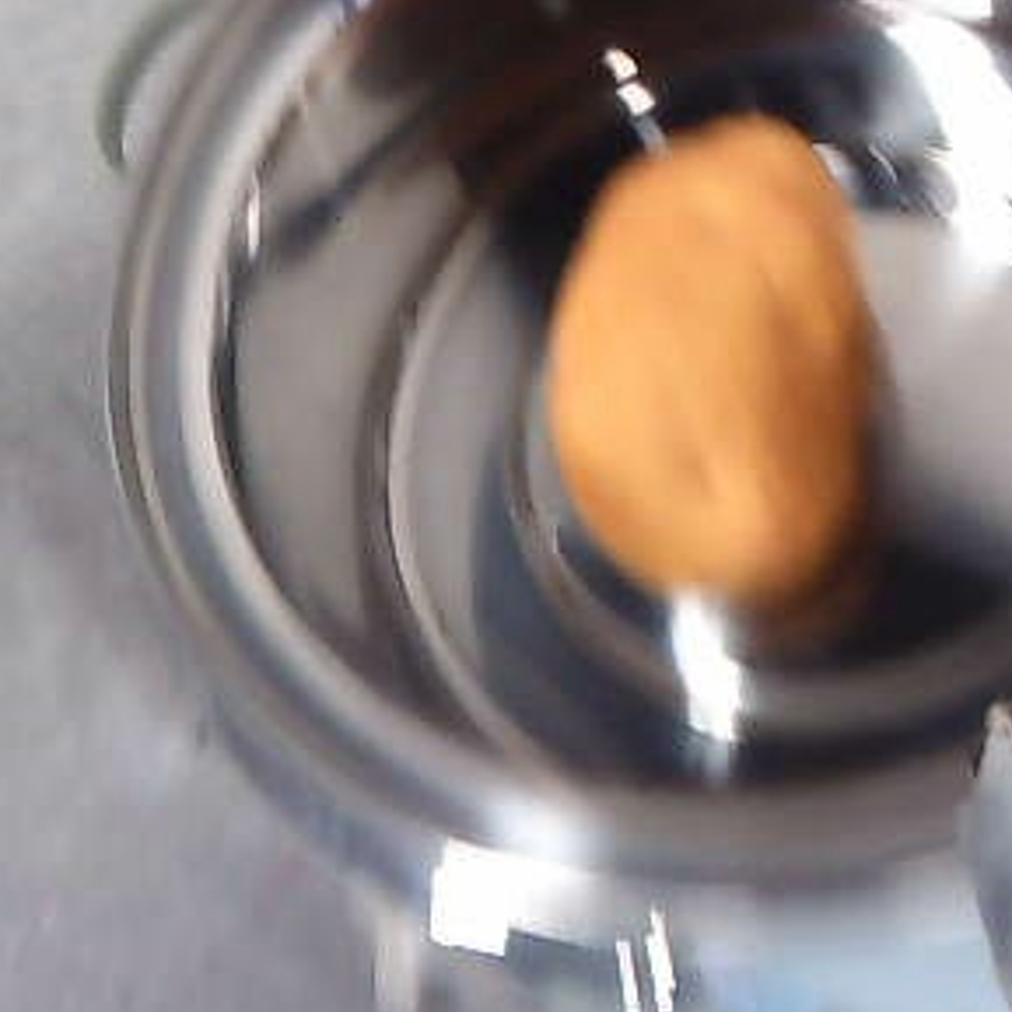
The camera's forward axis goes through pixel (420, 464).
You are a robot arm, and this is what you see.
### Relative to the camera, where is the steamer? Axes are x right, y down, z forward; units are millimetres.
(-37, 8, 293)

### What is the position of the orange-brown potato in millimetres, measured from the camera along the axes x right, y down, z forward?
(52, -18, 284)

